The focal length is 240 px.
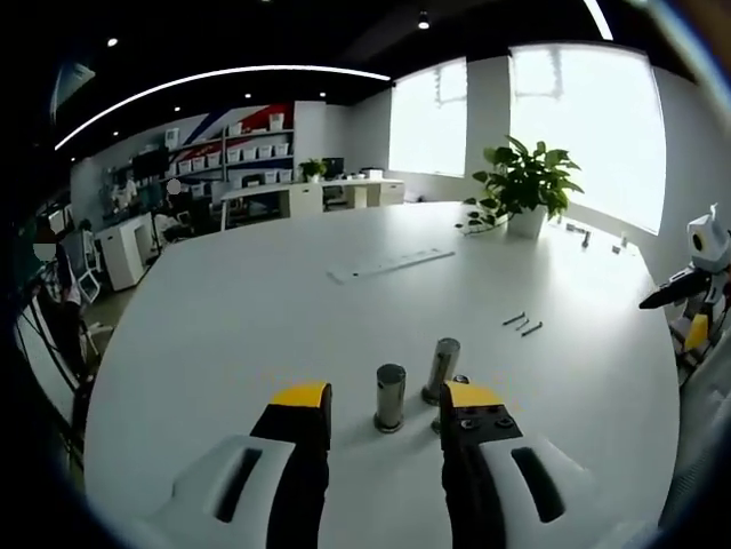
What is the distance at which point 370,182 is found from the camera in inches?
123.14

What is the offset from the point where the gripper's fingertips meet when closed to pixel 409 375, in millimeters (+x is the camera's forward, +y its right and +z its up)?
(111, 25, -38)

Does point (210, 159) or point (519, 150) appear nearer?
point (519, 150)

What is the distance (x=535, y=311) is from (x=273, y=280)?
447mm

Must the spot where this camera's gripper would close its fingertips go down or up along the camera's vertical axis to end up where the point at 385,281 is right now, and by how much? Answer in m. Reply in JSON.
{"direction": "up", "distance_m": 0.053}

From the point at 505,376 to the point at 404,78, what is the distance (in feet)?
15.185

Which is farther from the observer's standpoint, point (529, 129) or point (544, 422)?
point (529, 129)

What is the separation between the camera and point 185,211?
2.930m

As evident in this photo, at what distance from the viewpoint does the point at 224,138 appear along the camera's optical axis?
3.532 metres

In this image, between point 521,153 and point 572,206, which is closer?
point 521,153

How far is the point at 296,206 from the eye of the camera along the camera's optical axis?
2623 millimetres

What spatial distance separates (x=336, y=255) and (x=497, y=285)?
334 millimetres

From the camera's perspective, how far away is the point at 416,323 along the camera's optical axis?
30.8 centimetres

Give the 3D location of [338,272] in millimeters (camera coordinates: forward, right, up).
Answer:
(436, -78, 11)

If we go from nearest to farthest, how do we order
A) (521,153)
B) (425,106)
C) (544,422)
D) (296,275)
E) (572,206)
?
(544,422) → (296,275) → (521,153) → (572,206) → (425,106)

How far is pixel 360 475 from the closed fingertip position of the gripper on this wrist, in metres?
0.088

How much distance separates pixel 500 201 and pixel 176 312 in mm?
900

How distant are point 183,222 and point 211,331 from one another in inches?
167.06

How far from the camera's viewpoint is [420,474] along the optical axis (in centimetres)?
13.3

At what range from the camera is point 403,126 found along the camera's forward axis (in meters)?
3.542

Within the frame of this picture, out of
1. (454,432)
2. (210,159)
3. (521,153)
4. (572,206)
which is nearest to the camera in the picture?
(454,432)

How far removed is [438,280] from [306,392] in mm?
357

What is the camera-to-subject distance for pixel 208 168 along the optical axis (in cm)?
358.3

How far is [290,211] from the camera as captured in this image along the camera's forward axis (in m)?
2.613

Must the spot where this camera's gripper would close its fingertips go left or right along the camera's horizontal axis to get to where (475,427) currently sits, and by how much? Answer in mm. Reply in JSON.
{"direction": "right", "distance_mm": 31}

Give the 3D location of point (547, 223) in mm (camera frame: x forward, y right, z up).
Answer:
(1076, 915, 303)

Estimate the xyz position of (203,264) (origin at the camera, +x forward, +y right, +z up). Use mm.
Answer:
(461, -424, 33)
